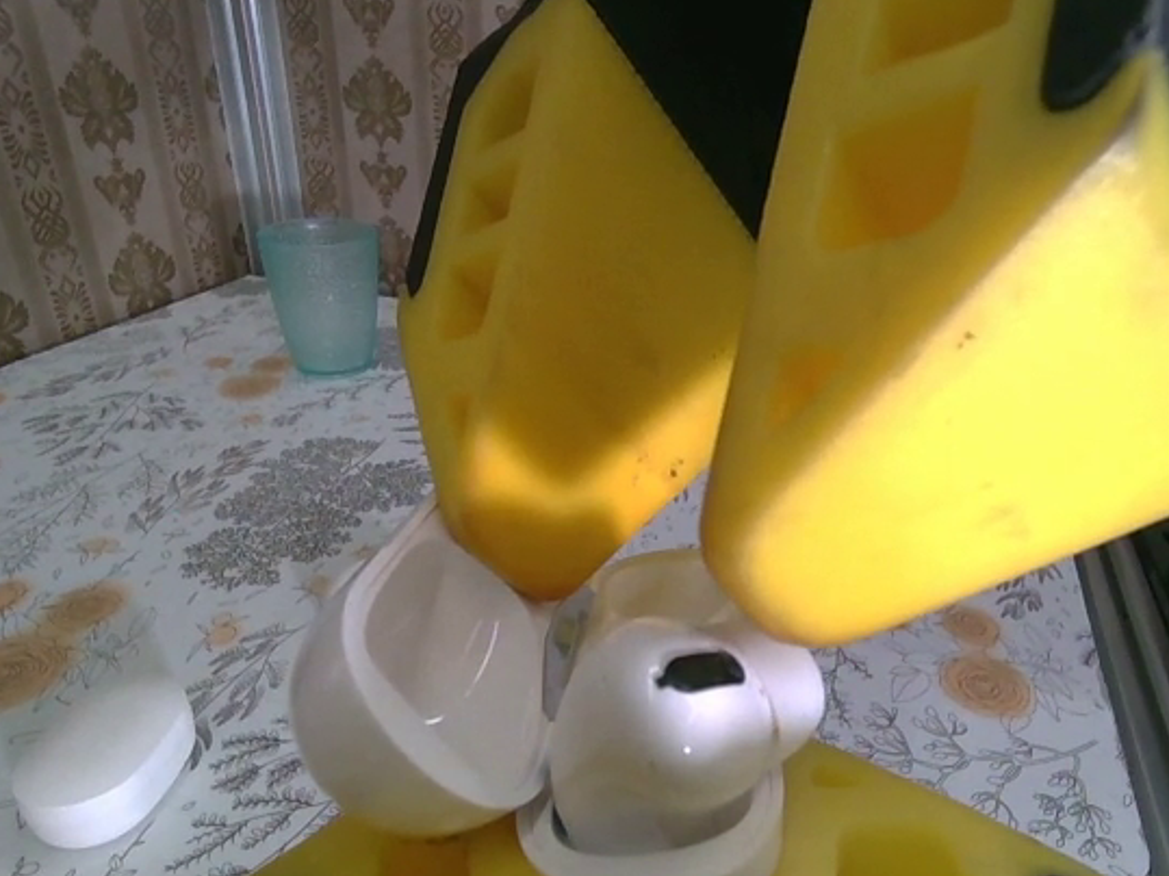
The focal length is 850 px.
[request] The teal cup less wide than 2 inches?
[reply] Nope
[request] Whats the length of the teal cup
Write numbers in words.
[reply] Four inches
